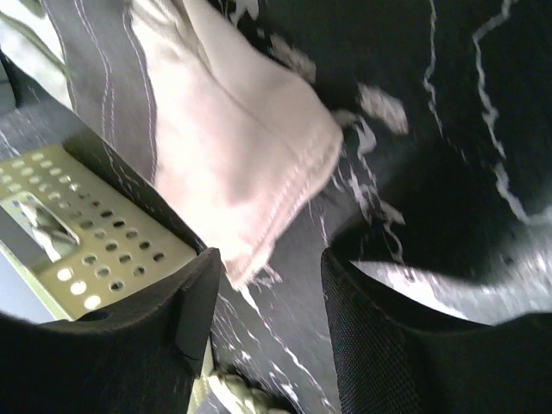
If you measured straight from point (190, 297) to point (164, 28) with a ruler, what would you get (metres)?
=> 0.099 m
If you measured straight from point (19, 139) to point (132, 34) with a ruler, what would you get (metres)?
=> 0.352 m
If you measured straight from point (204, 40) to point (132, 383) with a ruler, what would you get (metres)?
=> 0.106 m
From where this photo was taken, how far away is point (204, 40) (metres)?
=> 0.116 m
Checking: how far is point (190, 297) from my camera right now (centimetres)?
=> 9.5 cm
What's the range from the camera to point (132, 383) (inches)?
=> 2.4 in
